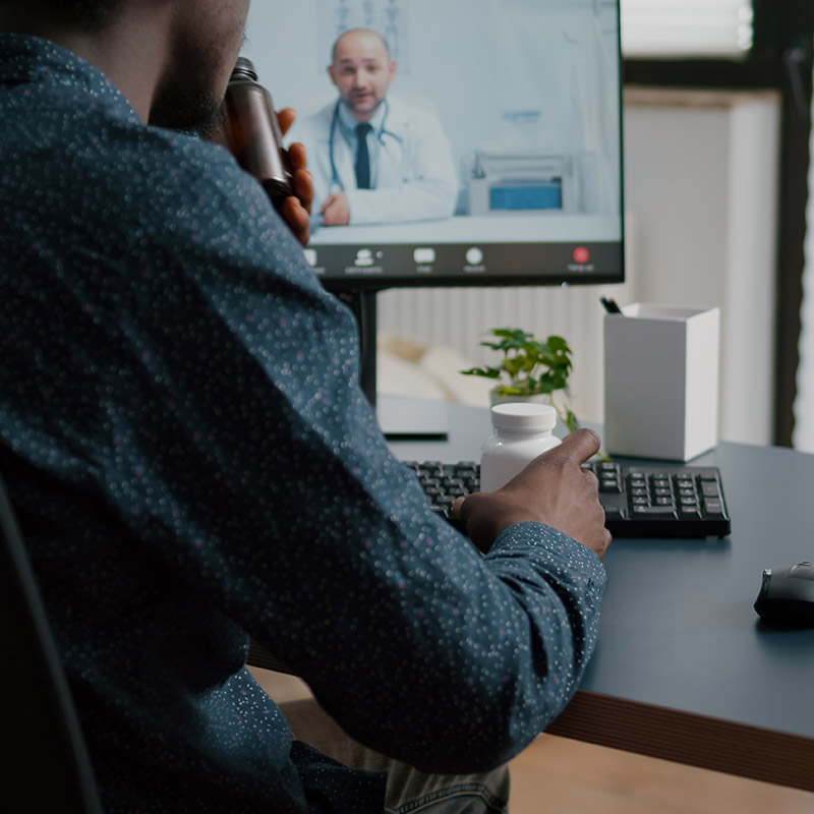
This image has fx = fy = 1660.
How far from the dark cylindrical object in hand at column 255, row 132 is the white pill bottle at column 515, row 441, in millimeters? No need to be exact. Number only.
347

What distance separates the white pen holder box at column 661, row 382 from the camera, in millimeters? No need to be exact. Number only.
1337

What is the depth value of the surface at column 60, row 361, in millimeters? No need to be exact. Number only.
827

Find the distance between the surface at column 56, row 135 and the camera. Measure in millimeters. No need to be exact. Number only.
847

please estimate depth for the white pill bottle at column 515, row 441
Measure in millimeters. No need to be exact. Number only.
1116

